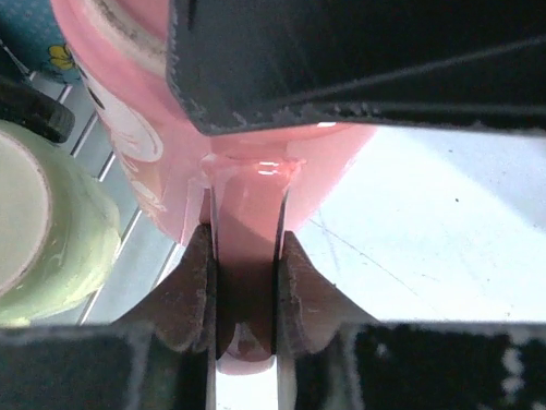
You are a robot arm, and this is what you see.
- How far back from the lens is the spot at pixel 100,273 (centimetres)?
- 23.5 centimetres
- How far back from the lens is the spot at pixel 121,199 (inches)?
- 12.1 inches
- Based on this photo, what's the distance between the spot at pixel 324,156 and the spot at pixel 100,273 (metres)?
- 0.173 metres
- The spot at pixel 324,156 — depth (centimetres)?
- 9.8 centimetres
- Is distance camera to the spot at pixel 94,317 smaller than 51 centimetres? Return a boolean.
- true
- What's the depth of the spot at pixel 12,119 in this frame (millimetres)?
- 211 millimetres
